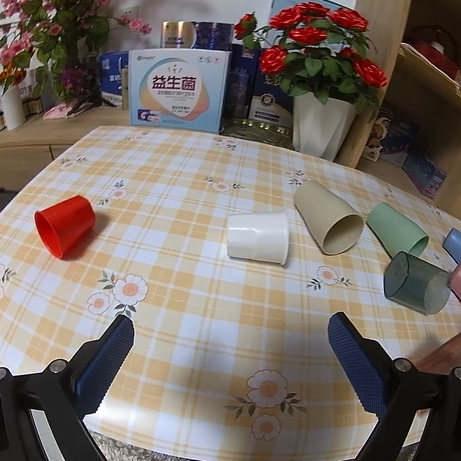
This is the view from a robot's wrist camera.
Could you check if the white cup at pixel (260, 235) is to the left or right of the red cup at pixel (62, 225) in this image?
Options: right | left
=> right
Based on the image, is the white cup at pixel (260, 235) more than 20 cm across?
Options: Yes | No
=> No
The red cup at pixel (62, 225): which way does the rose pot at pixel (321, 127) have to move to get there, right or left?
Options: left | right
=> left
Judging by depth from the camera, is the red cup at pixel (62, 225) farther or closer than the rose pot at pixel (321, 127)?
Options: farther | closer
=> closer
Taking the white cup at pixel (260, 235) as the reference, is the rose pot at pixel (321, 127) farther or closer from the camera's point of view?
Options: farther | closer
=> farther
Toward the rose pot at pixel (321, 127) in the image: is the red cup at pixel (62, 225) moved up or down?
Options: up | down
=> up
